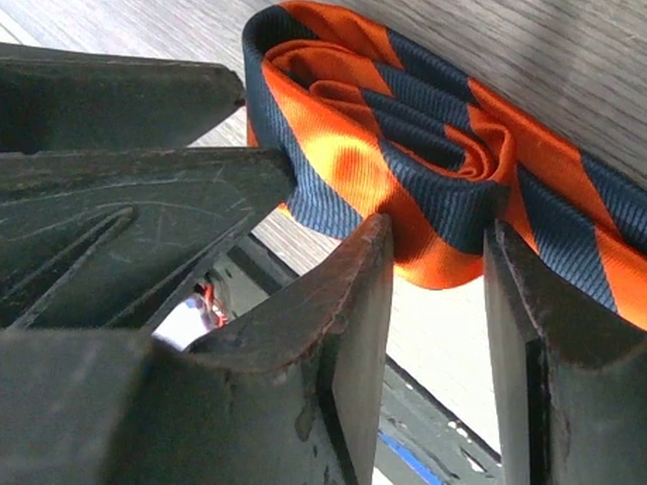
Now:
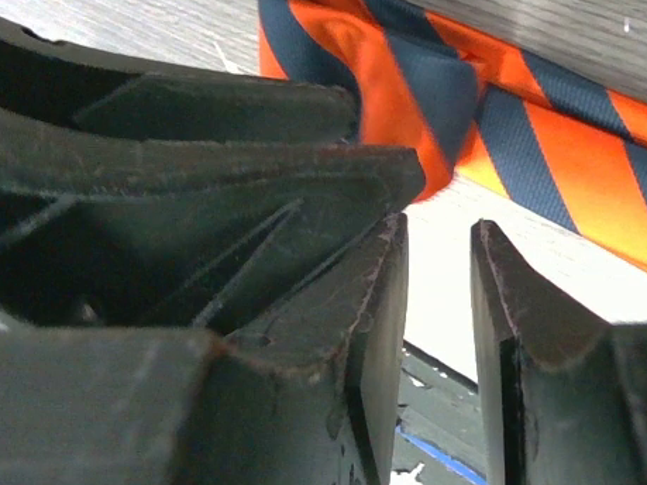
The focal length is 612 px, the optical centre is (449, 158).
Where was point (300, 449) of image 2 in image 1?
on the gripper
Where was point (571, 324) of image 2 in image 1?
on the gripper
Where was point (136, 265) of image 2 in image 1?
moved
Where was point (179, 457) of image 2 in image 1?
on the gripper
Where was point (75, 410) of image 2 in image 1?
on the gripper
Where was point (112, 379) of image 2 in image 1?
on the gripper
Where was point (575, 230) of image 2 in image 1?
out of view
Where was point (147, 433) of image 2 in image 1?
on the gripper
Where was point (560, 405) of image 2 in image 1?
on the gripper
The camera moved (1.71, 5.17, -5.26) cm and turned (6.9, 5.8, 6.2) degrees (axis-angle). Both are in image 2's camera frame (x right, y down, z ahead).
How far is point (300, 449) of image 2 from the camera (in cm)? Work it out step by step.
Same point in image 1: it moves with the camera, so can't triangulate
Depth by eye ≈ 5.5 cm
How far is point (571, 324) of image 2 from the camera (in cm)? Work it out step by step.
Same point in image 1: it moves with the camera, so can't triangulate
Depth by eye ≈ 8.2 cm
